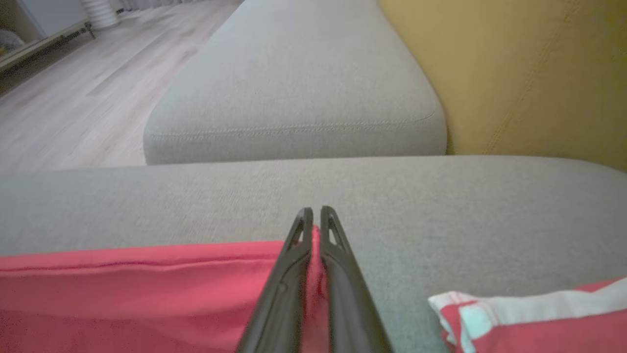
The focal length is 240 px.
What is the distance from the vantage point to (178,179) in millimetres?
274

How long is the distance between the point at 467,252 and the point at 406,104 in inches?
11.32

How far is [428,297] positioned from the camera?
0.161m

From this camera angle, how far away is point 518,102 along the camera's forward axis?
0.312m

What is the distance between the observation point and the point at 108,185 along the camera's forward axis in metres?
0.273

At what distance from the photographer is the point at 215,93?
0.426 m

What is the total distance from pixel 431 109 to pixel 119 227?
1.482ft

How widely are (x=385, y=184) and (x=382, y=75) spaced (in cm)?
28.7

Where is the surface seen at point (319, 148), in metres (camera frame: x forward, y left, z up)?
(0.392, -0.009, 0.077)

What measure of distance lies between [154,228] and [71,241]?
79mm

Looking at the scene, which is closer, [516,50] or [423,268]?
[423,268]

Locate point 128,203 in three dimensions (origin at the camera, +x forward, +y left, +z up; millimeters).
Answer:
(246, 192, -7)

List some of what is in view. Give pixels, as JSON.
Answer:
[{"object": "red hem", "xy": [147, 254]}]

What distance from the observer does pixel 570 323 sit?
119 millimetres

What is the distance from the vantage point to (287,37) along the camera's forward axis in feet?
1.811

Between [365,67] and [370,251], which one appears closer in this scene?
[370,251]

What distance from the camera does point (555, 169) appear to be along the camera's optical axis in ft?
0.854

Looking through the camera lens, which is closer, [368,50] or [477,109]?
[477,109]
